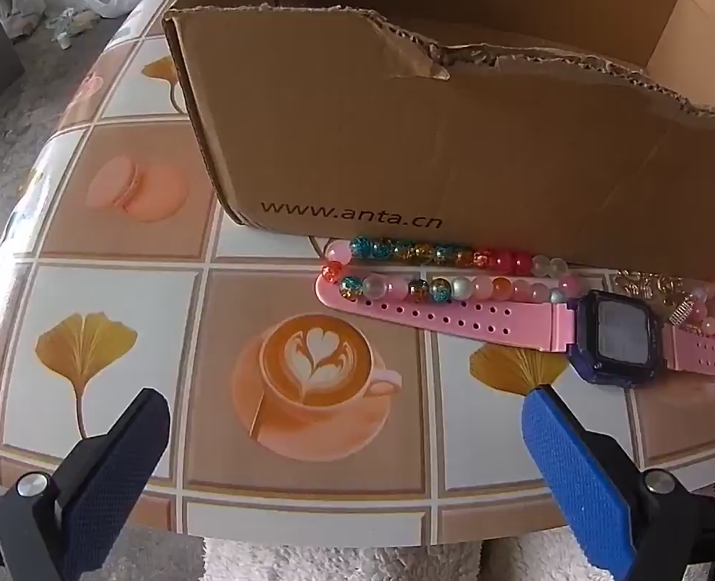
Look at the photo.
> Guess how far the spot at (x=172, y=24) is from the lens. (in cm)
I'd say 11.2 centimetres.
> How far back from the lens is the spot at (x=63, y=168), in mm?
I'd say 226 millimetres.
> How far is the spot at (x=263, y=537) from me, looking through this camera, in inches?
I'd estimate 5.9 inches.
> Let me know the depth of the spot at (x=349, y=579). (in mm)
Looks like 170 millimetres.
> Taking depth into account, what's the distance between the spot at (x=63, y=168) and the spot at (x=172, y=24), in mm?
171 millimetres
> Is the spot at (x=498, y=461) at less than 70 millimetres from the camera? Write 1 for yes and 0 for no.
0
